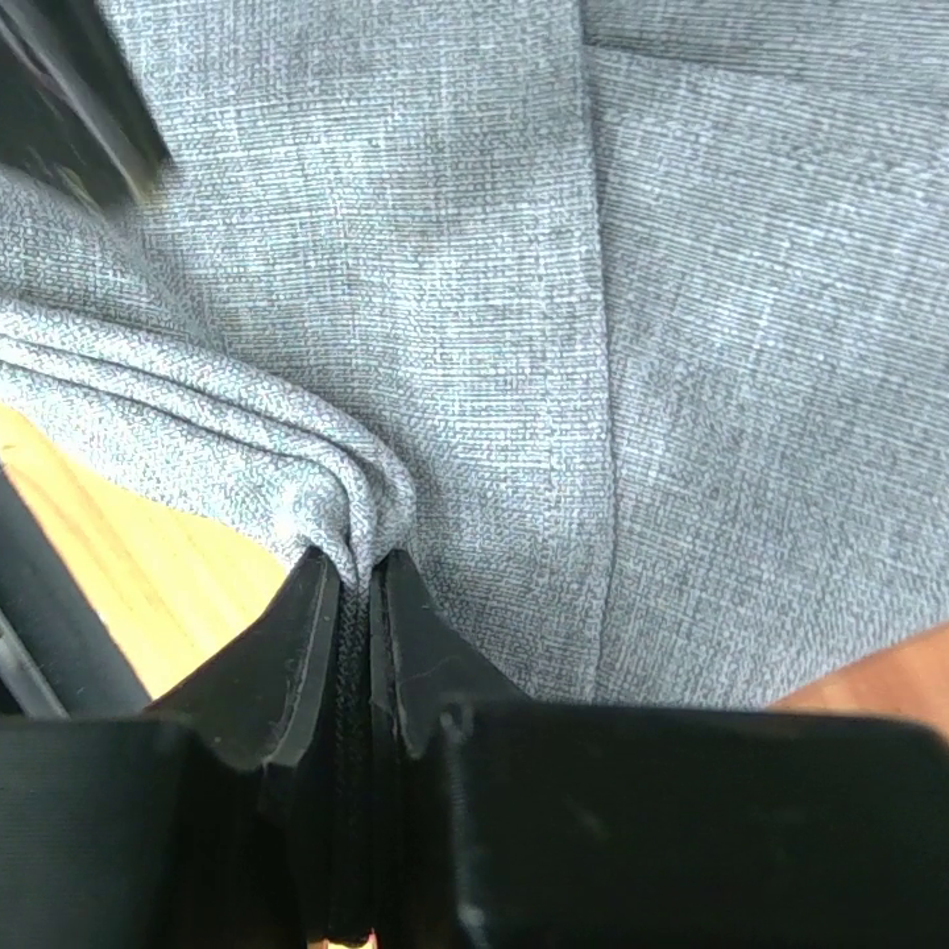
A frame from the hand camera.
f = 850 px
left or right the napkin at <746, 338>: Right
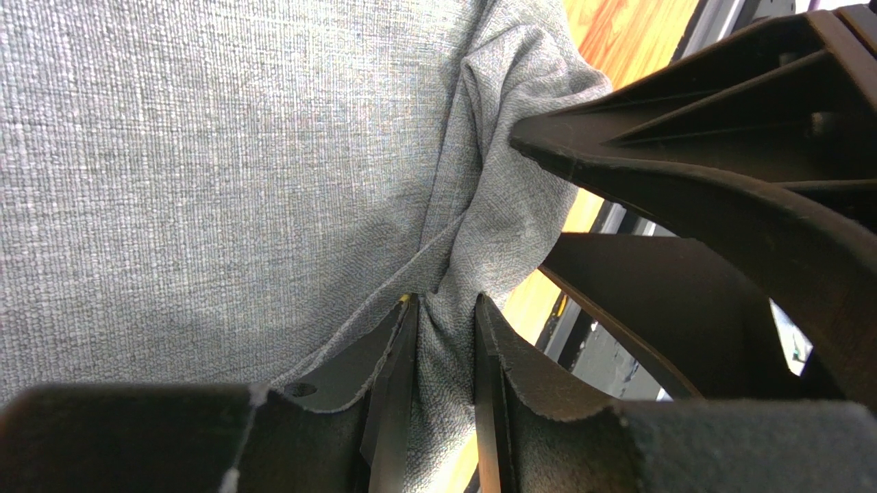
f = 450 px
left or right the napkin at <207, 154>: Left
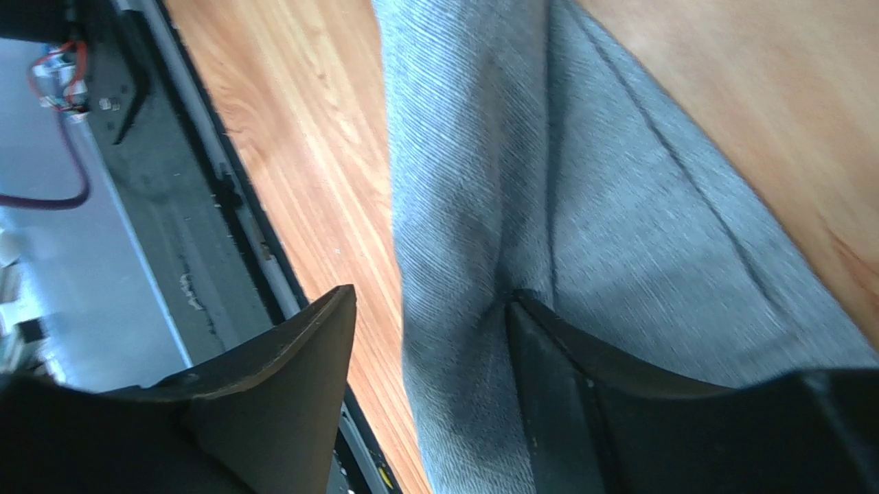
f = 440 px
left or right the napkin at <640, 206>: Right
